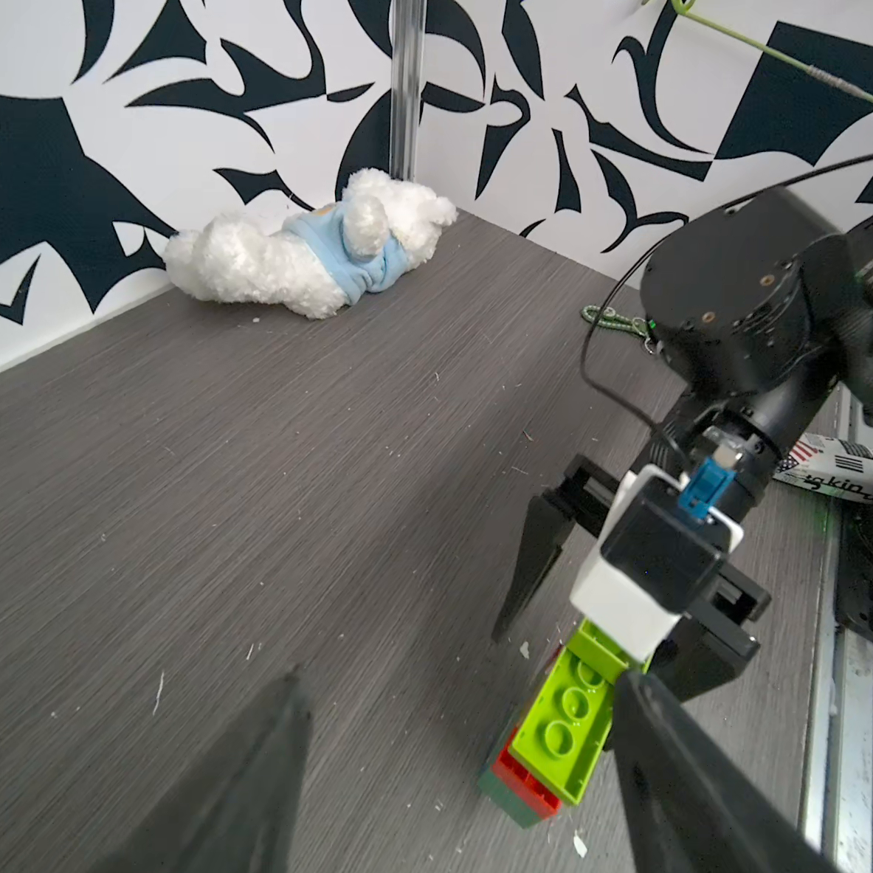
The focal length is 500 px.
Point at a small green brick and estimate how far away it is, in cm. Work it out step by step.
Pixel: (559, 742)
Endpoints: (541, 780), (600, 674)
Size in pixels = sqrt((600 - 541)^2 + (780 - 674)^2) = 121 px
True size ≈ 4.9 cm
Distance = focal length * true size / size in pixels = 500 * 4.9 / 121 = 20.2 cm
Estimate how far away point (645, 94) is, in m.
0.646
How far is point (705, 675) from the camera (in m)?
0.211
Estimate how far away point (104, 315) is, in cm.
54.6
